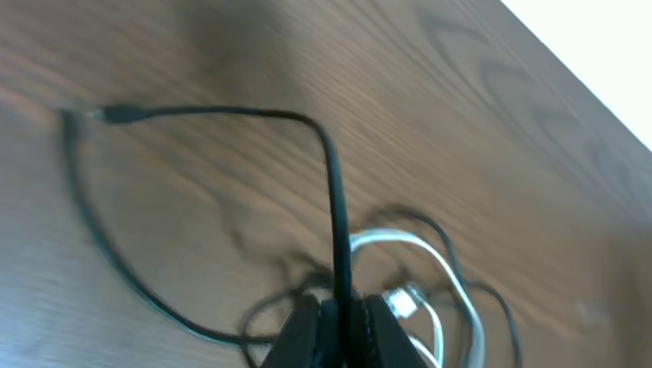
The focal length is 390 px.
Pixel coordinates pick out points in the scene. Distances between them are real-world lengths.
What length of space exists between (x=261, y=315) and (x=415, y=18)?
30.7 cm

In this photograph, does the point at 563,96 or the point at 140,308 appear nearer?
the point at 140,308

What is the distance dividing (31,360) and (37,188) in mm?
91

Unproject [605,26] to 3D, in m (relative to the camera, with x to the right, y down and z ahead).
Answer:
(0.332, -0.187, 0.436)

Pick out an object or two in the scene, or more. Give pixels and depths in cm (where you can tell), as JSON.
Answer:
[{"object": "plug", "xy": [113, 116], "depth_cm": 23.8}, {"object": "white cable", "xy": [440, 259]}, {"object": "black cable", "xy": [339, 221]}]

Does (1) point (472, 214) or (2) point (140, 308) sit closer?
(2) point (140, 308)

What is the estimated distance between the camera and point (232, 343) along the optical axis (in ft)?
0.86

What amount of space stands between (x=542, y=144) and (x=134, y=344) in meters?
0.47

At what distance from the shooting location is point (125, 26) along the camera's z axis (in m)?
0.25

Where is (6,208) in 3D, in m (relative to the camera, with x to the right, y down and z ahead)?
(-0.169, 0.013, 0.210)

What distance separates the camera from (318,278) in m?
0.30

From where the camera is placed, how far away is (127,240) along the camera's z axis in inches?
9.31

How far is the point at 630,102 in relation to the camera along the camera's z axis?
540mm

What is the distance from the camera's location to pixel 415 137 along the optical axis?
14.26 inches

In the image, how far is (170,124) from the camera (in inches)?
10.01

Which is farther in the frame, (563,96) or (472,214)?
(563,96)

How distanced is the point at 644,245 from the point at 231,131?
674 mm

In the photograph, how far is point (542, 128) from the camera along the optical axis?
47.2cm
